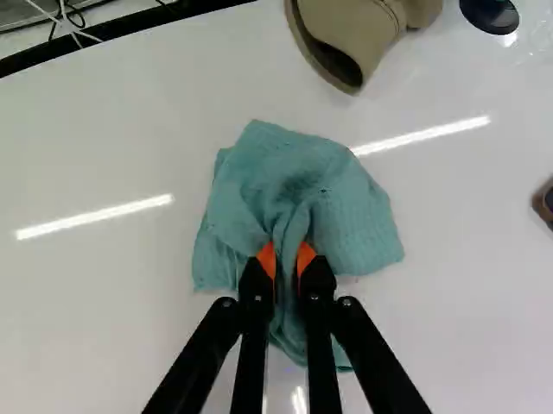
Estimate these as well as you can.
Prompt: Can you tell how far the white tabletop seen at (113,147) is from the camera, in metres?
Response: The white tabletop seen at (113,147) sits about 0.24 m away.

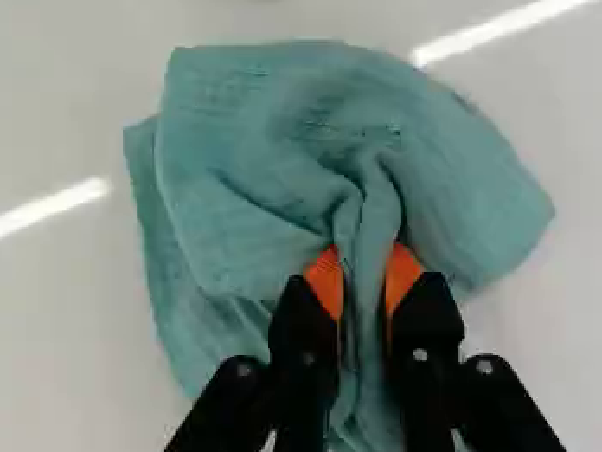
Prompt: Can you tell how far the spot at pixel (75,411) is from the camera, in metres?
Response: The spot at pixel (75,411) sits about 0.23 m away.

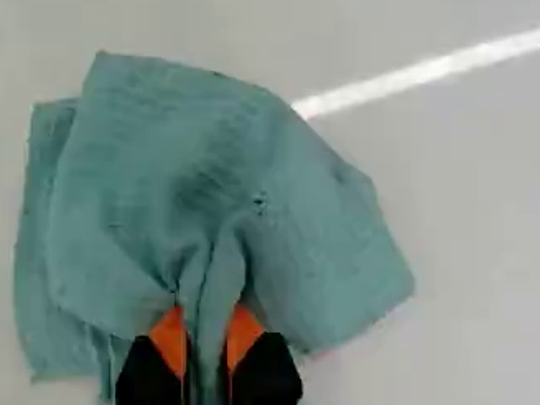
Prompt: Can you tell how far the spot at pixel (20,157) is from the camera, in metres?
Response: The spot at pixel (20,157) sits about 0.22 m away.

